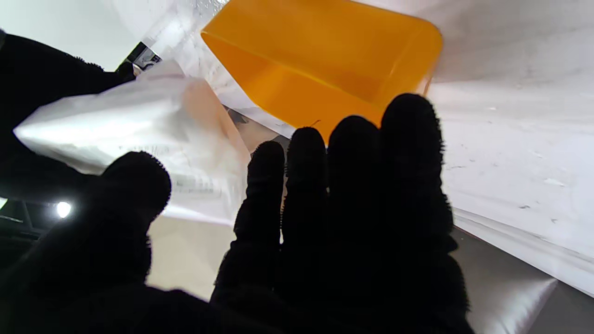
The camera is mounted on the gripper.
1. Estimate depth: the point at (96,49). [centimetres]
From the lens, the point at (96,49) is about 80.4 centimetres away.
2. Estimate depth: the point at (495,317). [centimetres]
From the lens, the point at (495,317) is about 36.8 centimetres away.
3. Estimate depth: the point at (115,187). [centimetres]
From the lens, the point at (115,187) is about 6.4 centimetres away.
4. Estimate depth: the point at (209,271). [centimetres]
From the lens, the point at (209,271) is about 57.9 centimetres away.
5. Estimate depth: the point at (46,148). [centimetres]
From the lens, the point at (46,148) is about 14.2 centimetres away.
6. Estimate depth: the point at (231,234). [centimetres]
From the lens, the point at (231,234) is about 60.0 centimetres away.
